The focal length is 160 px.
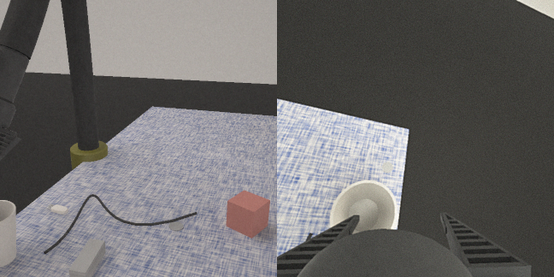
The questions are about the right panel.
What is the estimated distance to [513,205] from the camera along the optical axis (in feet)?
4.223

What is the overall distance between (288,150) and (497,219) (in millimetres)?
1355

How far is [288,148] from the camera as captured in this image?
254mm

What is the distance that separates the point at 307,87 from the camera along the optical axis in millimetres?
1184

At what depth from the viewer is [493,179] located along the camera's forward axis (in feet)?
4.372

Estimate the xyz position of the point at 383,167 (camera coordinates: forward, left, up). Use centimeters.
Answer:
(28.4, 5.6, -5.0)

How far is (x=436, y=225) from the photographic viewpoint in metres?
1.047

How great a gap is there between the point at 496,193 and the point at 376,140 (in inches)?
50.56

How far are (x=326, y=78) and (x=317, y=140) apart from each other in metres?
1.221

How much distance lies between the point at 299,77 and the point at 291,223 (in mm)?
1325

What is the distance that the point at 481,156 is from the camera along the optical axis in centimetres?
139.5

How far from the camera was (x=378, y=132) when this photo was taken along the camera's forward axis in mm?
311

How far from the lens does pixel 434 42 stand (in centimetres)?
190.6

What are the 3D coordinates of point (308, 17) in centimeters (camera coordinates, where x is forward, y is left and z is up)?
(148.0, 96.9, 109.4)

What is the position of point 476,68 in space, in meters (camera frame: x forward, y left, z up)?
(1.942, -0.723, 0.832)

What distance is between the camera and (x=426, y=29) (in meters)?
1.974
